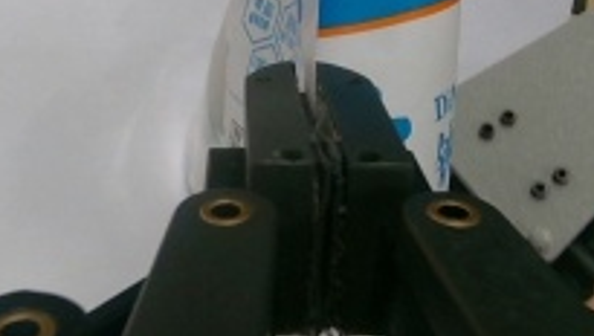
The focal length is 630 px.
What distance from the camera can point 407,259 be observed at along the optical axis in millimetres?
78

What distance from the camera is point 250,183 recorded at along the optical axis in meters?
0.087

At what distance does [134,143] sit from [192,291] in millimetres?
256

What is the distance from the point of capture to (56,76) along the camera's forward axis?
0.313 metres

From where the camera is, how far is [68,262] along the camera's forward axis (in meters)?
0.275

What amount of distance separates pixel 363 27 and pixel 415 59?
1.5cm

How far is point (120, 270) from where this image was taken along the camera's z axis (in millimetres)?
280

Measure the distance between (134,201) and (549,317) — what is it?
255mm

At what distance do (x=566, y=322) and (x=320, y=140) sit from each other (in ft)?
0.151

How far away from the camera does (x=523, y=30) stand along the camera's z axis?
1.432 ft

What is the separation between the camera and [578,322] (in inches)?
2.45

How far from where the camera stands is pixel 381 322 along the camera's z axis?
0.092 meters

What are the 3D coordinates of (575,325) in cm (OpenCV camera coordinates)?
(2.6, 1.5, 6.2)

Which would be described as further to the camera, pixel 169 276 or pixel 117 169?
pixel 117 169

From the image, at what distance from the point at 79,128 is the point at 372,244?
247 mm

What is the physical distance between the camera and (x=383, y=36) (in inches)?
5.20

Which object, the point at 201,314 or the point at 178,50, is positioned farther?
the point at 178,50

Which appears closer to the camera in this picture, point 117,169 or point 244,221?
point 244,221

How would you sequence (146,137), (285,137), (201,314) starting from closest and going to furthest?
1. (201,314)
2. (285,137)
3. (146,137)

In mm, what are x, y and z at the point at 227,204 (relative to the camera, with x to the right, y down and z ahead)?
(-9, 5, 80)

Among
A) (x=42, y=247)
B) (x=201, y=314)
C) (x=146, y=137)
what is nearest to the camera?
(x=201, y=314)

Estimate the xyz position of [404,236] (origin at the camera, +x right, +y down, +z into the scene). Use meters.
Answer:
(0.013, 0.008, 0.079)
